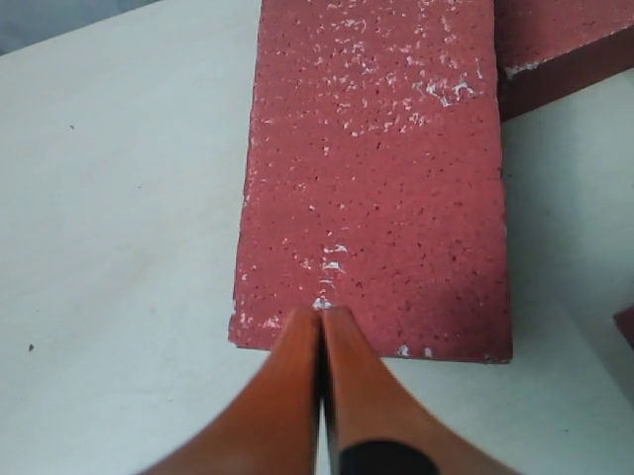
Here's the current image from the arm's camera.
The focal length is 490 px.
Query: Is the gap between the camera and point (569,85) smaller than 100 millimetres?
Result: no
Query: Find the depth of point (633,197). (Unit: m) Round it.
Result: Close to 0.27 metres.
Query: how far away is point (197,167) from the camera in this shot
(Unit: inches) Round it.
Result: Maybe 12 inches.
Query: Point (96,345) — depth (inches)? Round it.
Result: Close to 11 inches.
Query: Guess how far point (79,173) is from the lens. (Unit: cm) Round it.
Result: The depth is 32 centimetres.
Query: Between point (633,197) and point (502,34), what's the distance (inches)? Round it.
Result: About 5 inches.
